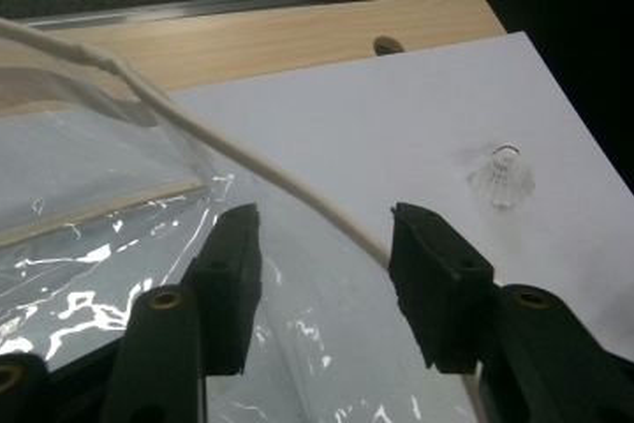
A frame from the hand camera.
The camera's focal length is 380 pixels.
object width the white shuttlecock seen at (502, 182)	6.0 centimetres
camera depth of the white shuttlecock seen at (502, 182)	45.0 centimetres
